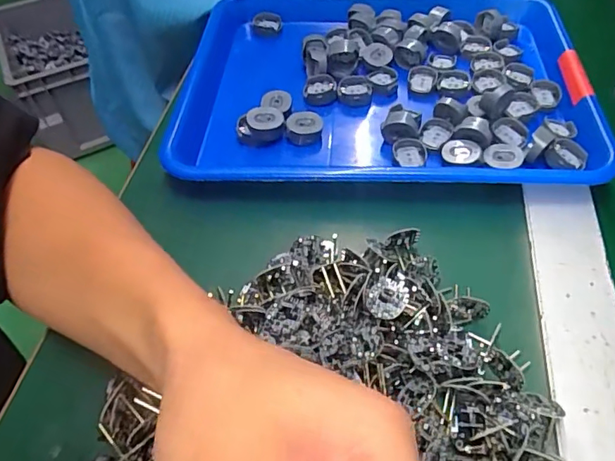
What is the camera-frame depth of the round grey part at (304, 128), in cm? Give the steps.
Edges: (285, 128), (323, 128)
True size parallel to the image plane ≈ 3.0 cm
Apparent size = 323 − 285 = 38 px
Focal length ≈ 510 px
Distance from the camera = focal length × true size / apparent size = 510 × 3.0 / 38 = 40.3 cm
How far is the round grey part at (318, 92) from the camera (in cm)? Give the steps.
Edges: (303, 91), (337, 91)
True size parallel to the image plane ≈ 2.9 cm
Apparent size = 337 − 303 = 34 px
Distance from the camera = focal length × true size / apparent size = 510 × 2.9 / 34 = 43.5 cm
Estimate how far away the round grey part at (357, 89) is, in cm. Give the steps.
Edges: (337, 91), (372, 91)
True size parallel to the image plane ≈ 3.0 cm
Apparent size = 372 − 337 = 35 px
Distance from the camera = focal length × true size / apparent size = 510 × 3.0 / 35 = 43.7 cm
